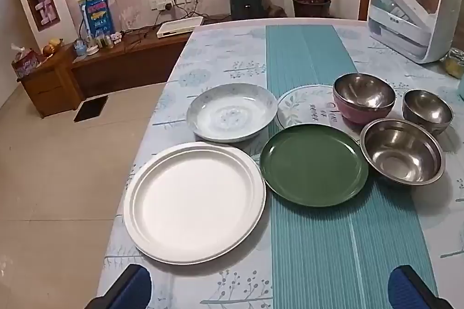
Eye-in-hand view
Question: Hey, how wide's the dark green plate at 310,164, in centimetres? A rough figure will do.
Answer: 18 cm

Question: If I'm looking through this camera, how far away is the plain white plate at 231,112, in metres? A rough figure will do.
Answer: 0.56 m

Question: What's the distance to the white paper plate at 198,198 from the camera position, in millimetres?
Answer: 438 mm

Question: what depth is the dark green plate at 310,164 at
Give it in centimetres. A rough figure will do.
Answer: 46 cm

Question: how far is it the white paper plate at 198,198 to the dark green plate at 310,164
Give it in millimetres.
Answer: 189 mm

